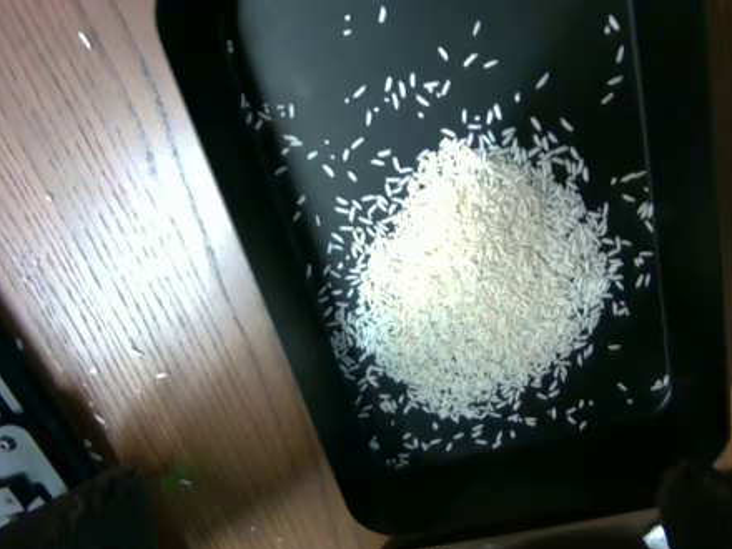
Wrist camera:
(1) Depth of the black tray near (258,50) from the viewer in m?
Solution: 0.226 m
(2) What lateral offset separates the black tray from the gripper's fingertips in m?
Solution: 0.059 m to the left
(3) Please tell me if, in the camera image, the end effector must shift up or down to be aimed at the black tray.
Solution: up
